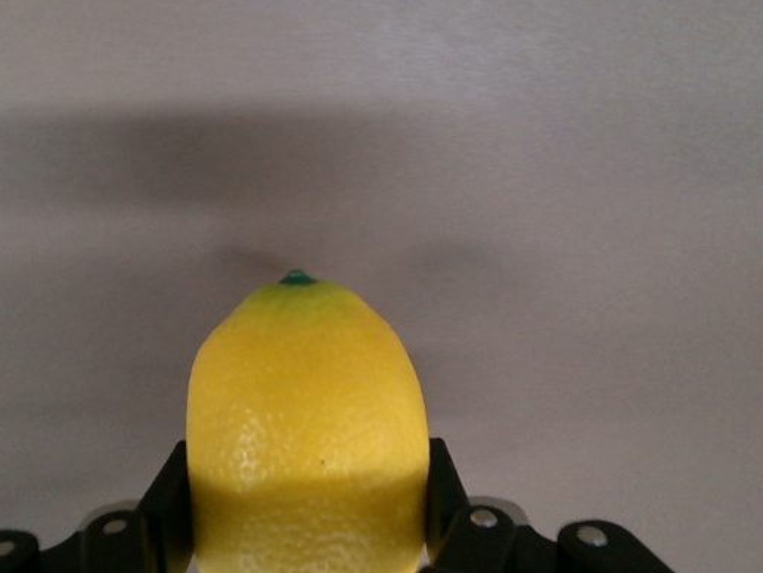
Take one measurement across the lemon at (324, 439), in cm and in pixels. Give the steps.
Actual size: about 5.8 cm
Opposite edges: (188, 439), (427, 439)
Size in pixels = 427 - 188 = 239 px
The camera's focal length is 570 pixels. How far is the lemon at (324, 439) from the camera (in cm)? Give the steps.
Depth = focal length * actual size / size in pixels = 570 * 5.8 / 239 = 13.8 cm
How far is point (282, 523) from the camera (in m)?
0.123
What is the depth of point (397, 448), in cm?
13.3
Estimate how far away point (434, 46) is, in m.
0.177
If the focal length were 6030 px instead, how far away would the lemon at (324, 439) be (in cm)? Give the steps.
Depth = focal length * actual size / size in pixels = 6030 * 5.8 / 239 = 146.3 cm
